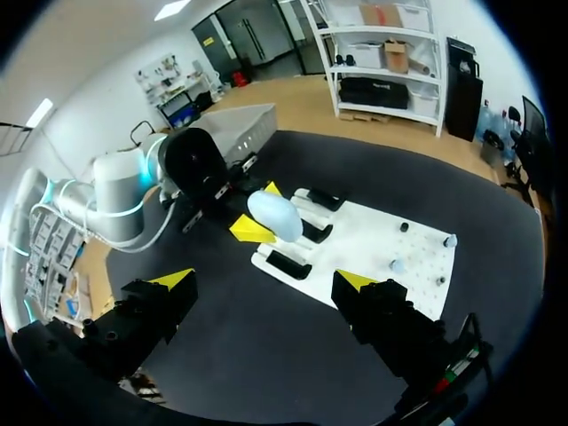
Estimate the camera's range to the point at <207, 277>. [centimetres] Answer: 29.8 cm
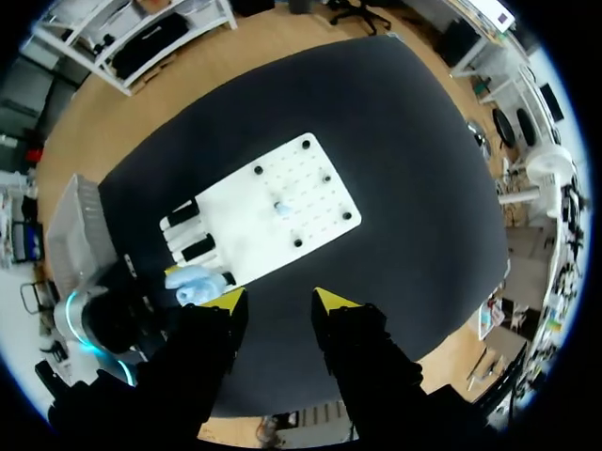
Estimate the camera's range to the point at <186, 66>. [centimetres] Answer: 111.2 cm
